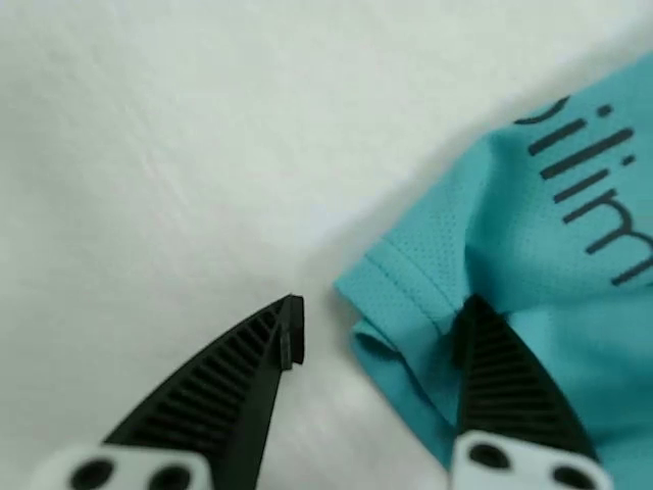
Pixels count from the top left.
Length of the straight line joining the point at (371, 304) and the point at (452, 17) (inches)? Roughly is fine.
3 inches

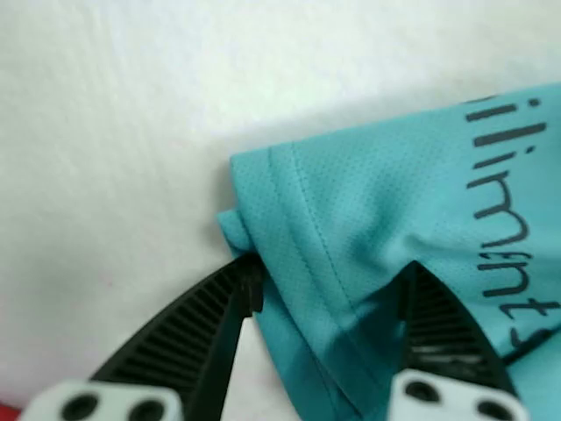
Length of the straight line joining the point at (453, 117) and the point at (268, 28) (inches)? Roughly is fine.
2 inches

